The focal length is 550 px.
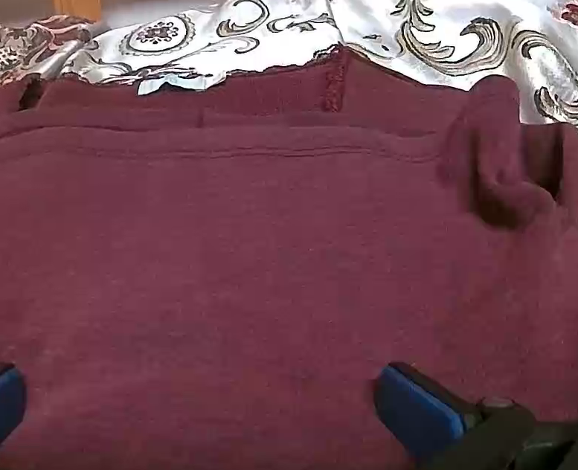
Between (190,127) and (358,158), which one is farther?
(190,127)

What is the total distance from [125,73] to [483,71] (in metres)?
0.240

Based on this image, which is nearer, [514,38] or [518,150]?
[518,150]

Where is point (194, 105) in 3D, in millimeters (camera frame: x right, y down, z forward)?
(-51, -72, 298)

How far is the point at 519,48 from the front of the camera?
29.9 centimetres

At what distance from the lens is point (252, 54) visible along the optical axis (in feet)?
1.229

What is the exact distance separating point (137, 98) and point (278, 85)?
0.083 meters

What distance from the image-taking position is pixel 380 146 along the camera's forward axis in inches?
10.00

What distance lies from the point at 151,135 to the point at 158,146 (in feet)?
0.047

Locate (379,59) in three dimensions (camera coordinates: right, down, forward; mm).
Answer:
(60, -110, 335)

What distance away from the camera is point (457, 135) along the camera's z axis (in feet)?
0.822

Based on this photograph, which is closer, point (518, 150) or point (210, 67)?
point (518, 150)

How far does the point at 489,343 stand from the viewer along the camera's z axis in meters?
0.164

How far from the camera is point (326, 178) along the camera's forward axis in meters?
0.242

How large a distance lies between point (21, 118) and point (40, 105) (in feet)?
0.057

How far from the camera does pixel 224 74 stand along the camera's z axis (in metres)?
0.314

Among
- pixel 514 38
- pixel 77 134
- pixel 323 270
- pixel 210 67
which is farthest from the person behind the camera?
pixel 210 67

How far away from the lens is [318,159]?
0.831 ft

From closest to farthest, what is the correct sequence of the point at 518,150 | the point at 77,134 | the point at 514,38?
the point at 518,150 < the point at 77,134 < the point at 514,38

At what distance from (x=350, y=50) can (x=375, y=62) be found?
1.7 centimetres

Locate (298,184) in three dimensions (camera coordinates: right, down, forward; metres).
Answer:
(0.004, -0.022, 0.239)

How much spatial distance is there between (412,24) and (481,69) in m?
0.076

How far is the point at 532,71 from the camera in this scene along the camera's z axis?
11.29 inches
